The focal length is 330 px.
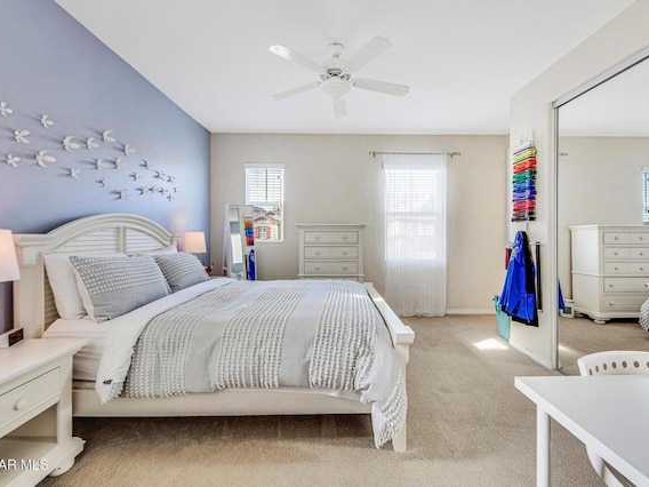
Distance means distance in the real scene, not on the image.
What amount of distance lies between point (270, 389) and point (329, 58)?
2.56 meters

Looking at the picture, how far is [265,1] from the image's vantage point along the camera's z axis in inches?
83.2

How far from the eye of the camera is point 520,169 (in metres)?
3.24

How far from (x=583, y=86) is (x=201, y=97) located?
3.59 m

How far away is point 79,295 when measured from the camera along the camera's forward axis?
2049 mm

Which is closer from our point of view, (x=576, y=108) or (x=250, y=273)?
(x=576, y=108)

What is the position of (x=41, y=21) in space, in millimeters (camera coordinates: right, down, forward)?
(-1754, -1379, 2064)

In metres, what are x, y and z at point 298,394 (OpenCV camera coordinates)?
(-0.14, 0.86, 1.86)

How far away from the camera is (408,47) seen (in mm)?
2592

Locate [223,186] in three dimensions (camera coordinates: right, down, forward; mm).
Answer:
(-1491, -836, 4858)

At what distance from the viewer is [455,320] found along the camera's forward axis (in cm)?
451

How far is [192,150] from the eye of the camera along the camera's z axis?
13.9 feet

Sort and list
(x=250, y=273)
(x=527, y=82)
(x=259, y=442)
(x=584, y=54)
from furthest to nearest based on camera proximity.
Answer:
(x=250, y=273), (x=527, y=82), (x=584, y=54), (x=259, y=442)

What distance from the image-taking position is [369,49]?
2.08m

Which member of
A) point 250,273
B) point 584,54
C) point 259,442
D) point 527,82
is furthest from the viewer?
point 250,273

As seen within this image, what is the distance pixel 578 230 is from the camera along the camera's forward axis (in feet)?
8.69

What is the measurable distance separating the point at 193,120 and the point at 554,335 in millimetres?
4661

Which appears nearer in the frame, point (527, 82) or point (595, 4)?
point (595, 4)

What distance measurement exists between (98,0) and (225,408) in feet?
8.75

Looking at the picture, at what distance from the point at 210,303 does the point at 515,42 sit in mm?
3048

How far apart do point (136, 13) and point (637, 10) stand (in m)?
3.29

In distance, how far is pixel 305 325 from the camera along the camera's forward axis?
1854 millimetres

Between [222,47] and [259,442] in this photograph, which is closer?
[259,442]
